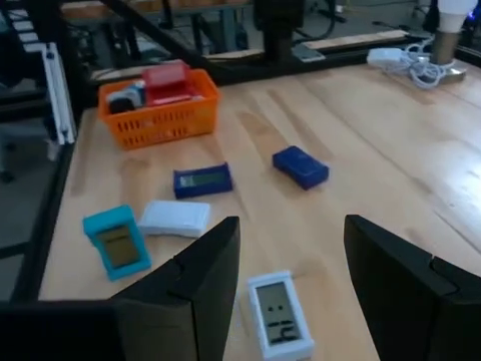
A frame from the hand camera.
If the column index for the small clock-like display at <115, 239> were accidentally copied from the blue block at <294, 161>, would it be too large or too small, with columns numbered left to right? Answer: too large
Were the wrist camera rolled upside down about its lens axis, would the small clock-like display at <115, 239> show up to the right or left of the blue block at <294, 161>? Answer: right
In a depth map from this camera where larger values mean farther, would the small clock-like display at <115, 239> have a smaller value than the blue block at <294, 161>? Answer: yes
